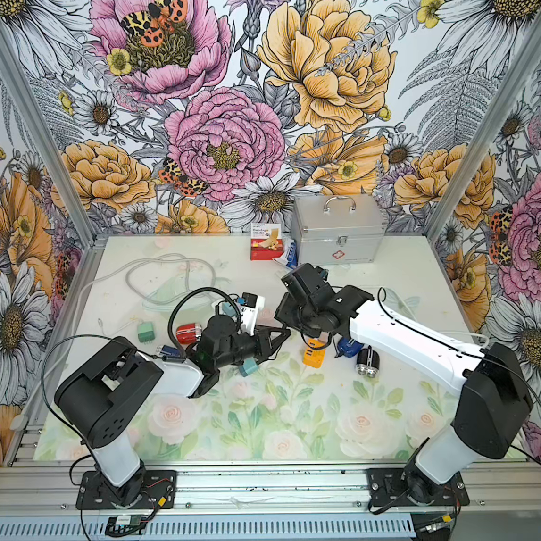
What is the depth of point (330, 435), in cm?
82.9
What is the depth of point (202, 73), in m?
0.875
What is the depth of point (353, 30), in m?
0.807
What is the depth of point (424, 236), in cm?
125.9
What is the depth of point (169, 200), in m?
1.165
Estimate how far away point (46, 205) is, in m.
1.019
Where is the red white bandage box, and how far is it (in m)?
(266, 241), 1.175 m
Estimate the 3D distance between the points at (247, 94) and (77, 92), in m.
0.427
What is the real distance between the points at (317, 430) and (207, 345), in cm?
35.8
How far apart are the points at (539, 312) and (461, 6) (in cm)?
69.8
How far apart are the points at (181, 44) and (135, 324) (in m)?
0.716
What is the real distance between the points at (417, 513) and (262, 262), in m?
0.739
